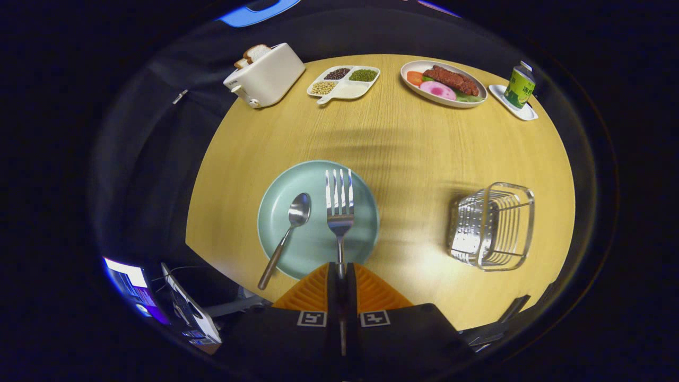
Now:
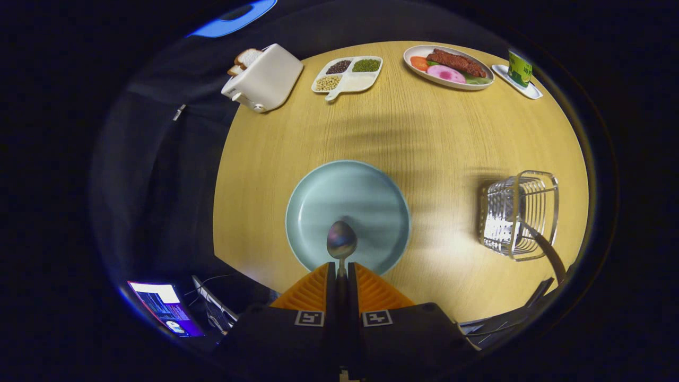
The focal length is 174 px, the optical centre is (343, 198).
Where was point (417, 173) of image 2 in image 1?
[392, 181]
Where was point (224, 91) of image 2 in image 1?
[226, 82]
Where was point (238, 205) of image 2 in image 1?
[216, 195]
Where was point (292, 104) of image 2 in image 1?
[286, 103]
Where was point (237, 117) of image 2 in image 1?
[232, 109]
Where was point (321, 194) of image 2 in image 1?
[296, 192]
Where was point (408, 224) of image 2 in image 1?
[376, 228]
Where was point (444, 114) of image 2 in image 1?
[427, 128]
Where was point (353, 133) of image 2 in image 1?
[337, 138]
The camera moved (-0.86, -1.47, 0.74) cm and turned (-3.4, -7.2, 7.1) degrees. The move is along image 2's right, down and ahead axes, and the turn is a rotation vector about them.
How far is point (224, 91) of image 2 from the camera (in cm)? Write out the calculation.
Same point in image 1: (226, 82)
Lens distortion: too large to triangulate
Estimated depth ≈ 27.4 cm
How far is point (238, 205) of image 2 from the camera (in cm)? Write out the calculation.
Same point in image 1: (216, 195)
Lens distortion: too large to triangulate
Estimated depth ≈ 41.0 cm
